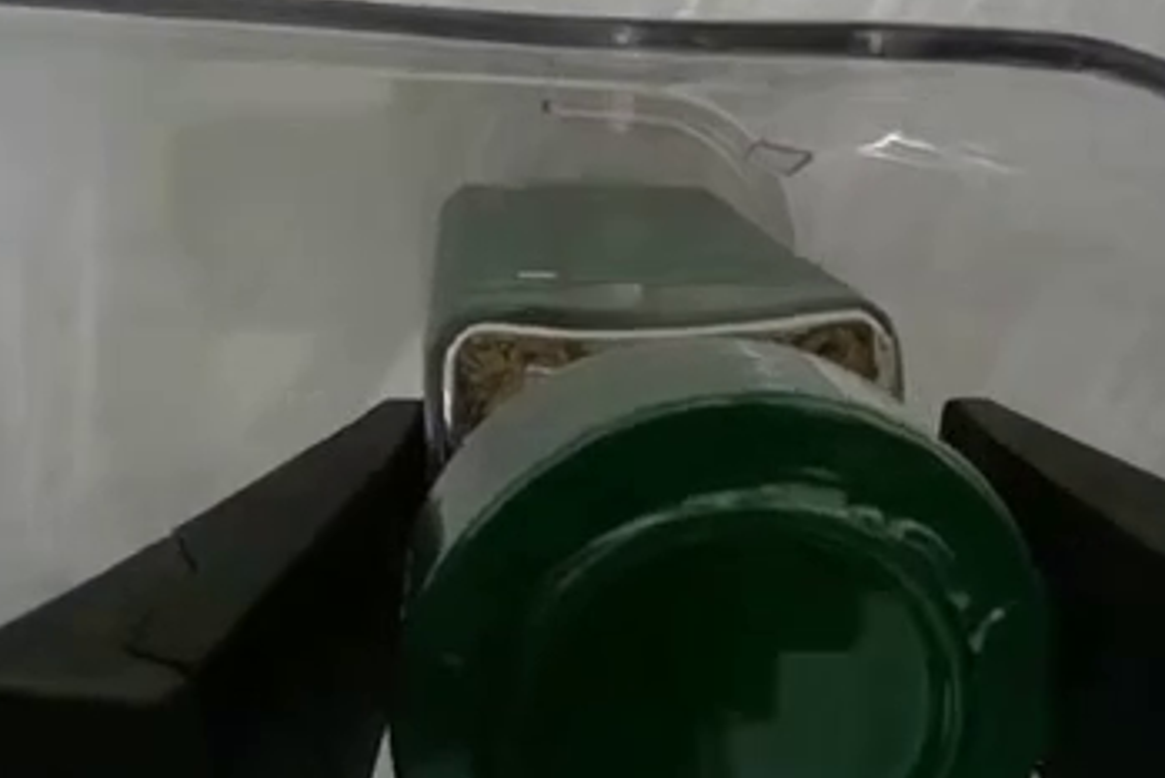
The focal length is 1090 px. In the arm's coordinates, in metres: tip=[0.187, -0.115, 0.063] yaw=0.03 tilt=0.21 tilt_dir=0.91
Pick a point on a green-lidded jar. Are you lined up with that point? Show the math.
Green-lidded jar: pixel (726, 629)
Spot straight below the gripper: (690, 445)
Offset right in the picture ~ -0.005 m (as if seen from straight overhead; perspective puts the point's pixel right of the landing spot)
Offset up in the picture ~ -0.001 m
Picture right, in the arm's axes = (cos(yaw), sin(yaw)) = (cos(0.03), sin(0.03)) = (1.000, 0.030)
Picture up, in the arm's axes = (-sin(yaw), cos(yaw)) = (-0.030, 1.000)
Move = offset right * picture right + offset up * picture up = -0.005 * (1.000, 0.030) + (-0.001) * (-0.030, 1.000) = (-0.005, -0.001) m
New position = tip + move = (0.187, -0.115) + (-0.005, -0.001) = (0.182, -0.116) m
Distance to move = sqrt((-0.005)**2 + (-0.001)**2) = 0.005 m
Lined up (within 0.02 m)? 0.005 < 0.02, so yes
